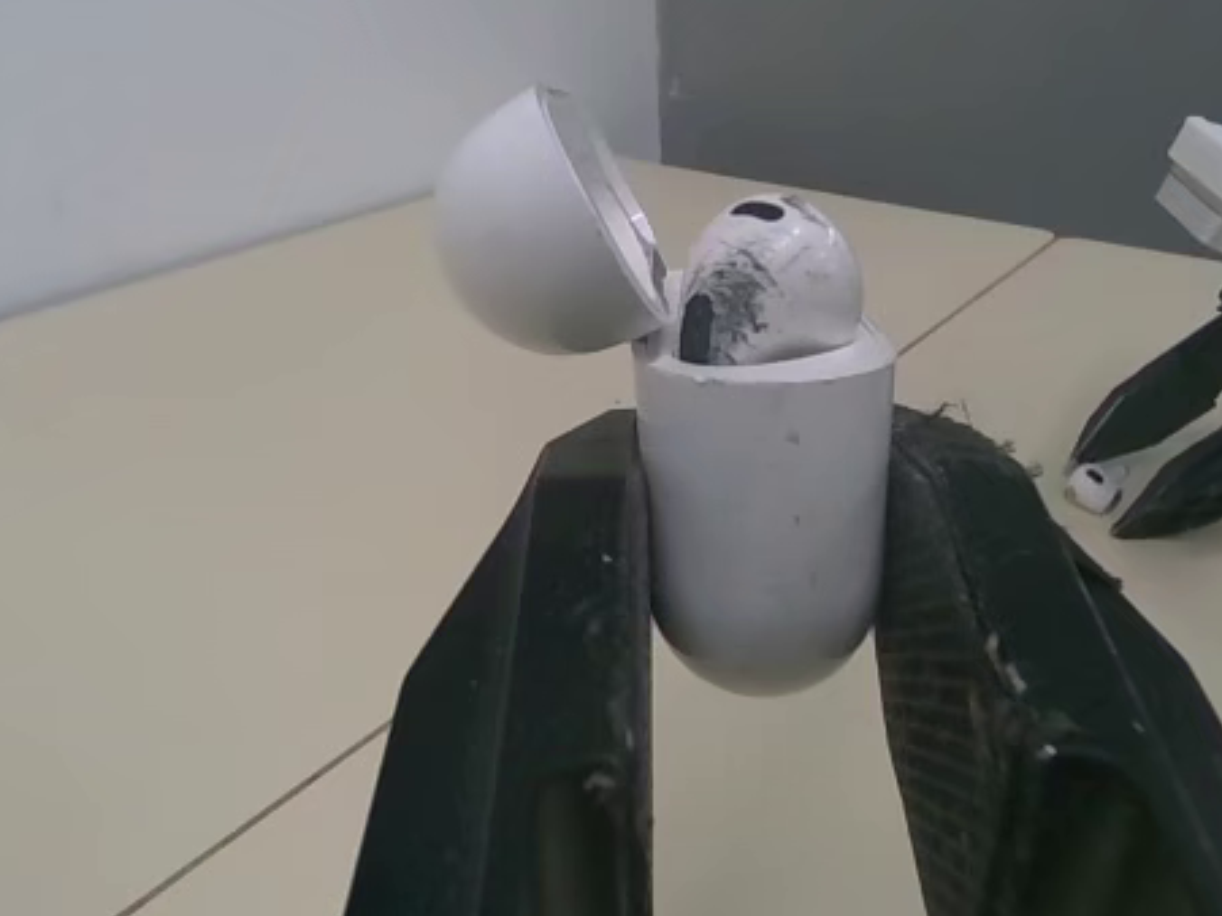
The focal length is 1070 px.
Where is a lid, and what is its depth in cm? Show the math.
Pixel: (545, 245)
Opposite edges: (480, 125), (602, 348)
Size in pixels = √((602 − 480)² + (348 − 125)²) = 254 px
True size ≈ 1.8 cm
Depth = focal length × true size ÷ size in pixels = 1070 × 1.8 ÷ 254 = 7.6 cm
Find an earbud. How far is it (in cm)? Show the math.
Pixel: (773, 275)
Opposite edges: (684, 280), (860, 280)
Size in pixels = 860 − 684 = 176 px
True size ≈ 1.3 cm
Depth = focal length × true size ÷ size in pixels = 1070 × 1.3 ÷ 176 = 7.9 cm
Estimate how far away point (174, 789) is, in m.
0.250
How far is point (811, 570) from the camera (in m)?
0.078
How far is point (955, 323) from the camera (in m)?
0.485
